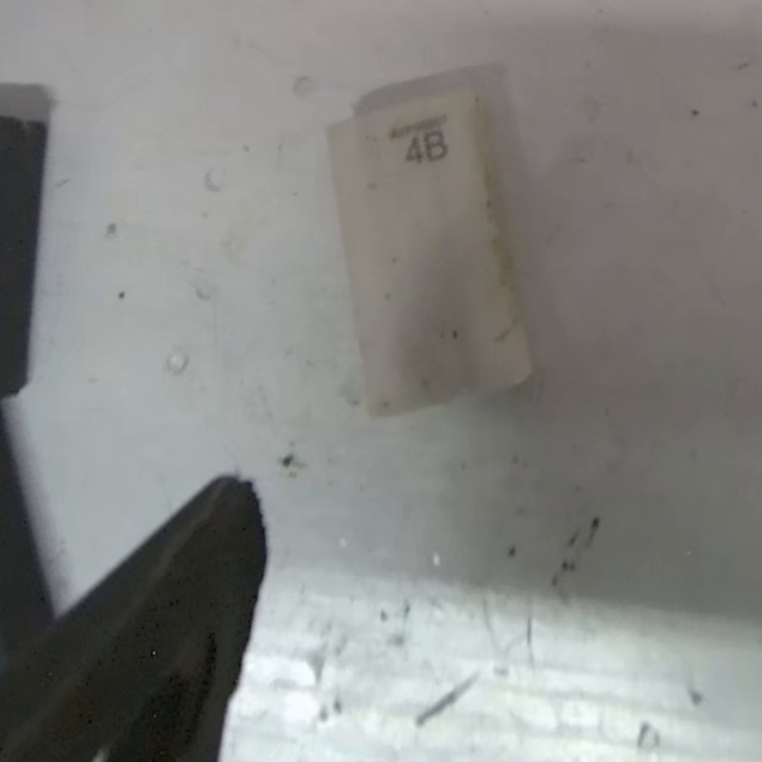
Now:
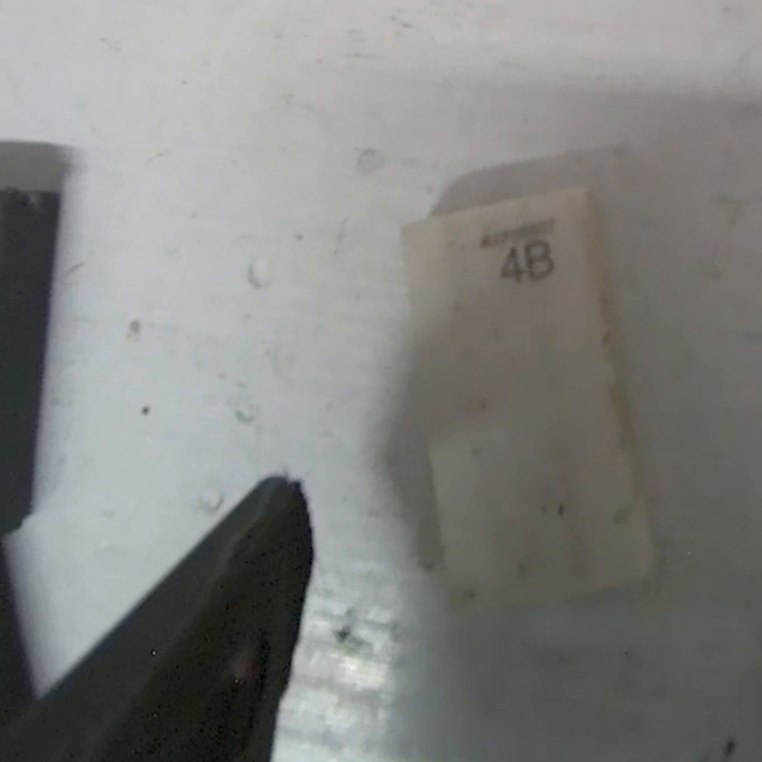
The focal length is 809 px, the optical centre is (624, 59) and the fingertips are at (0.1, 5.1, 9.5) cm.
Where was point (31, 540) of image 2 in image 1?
[26, 406]
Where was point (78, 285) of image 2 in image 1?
[63, 197]
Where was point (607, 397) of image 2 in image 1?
[491, 248]
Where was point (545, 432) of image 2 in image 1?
[442, 276]
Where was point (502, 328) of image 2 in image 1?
[406, 199]
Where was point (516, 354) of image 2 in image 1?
[418, 219]
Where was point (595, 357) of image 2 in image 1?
[481, 217]
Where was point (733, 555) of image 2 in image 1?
[597, 373]
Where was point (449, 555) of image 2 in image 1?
[368, 376]
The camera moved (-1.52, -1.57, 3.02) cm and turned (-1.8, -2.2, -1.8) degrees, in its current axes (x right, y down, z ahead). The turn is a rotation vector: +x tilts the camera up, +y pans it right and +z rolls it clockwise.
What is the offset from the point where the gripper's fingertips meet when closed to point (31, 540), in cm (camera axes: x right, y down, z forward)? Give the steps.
Match in image 1: (26, 406)
Lens distortion: small
Corrected for the turn = (26, 406) rotated by (1.8, 2.2, 1.8) degrees = (70, 350)
Shift in y = 350 - 540 = -190 px
Pixels from centre = 350 - 59 = 291 px
Depth = (focal length * move down - pixels from centre * move ahead) / shift = (809 * (-1.57) - 291 * 3.02) / (-190) = (-1270.13 - 878.82) / (-190) = -2148.95 / (-190) = 11.3 cm
Right of the camera ≈ -8.3 cm
Down from the camera ≈ 6.3 cm
From the fingertips = (right, down, depth) - fingertips = (-8.3, 6.3, 11.3) - (0.1, 5.1, 9.5) = (-8.4, 1.2, 1.8) cm
Would the fingertips close on that exact spot? no
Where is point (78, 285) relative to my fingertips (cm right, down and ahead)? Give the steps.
Match in image 1: (63, 197)
Lens distortion: small
Corrected for the turn = (63, 197) rotated by (1.8, 2.2, 1.8) degrees = (107, 151)
Shift in y = 151 - 285 = -134 px
Pixels from centre = 151 - 59 = 92 px
Depth = (focal length * move down - pixels from centre * move ahead) / shift = (809 * (-1.57) - 92 * 3.02) / (-134) = (-1270.13 - 277.84) / (-134) = -1547.97 / (-134) = 11.6 cm
Right of the camera ≈ -7.9 cm
Down from the camera ≈ 3.0 cm
From the fingertips = (right, down, depth) - fingertips = (-7.9, 3.0, 11.6) - (0.1, 5.1, 9.5) = (-8.0, -2.1, 2.1) cm
Would the fingertips close on that exact spot? no
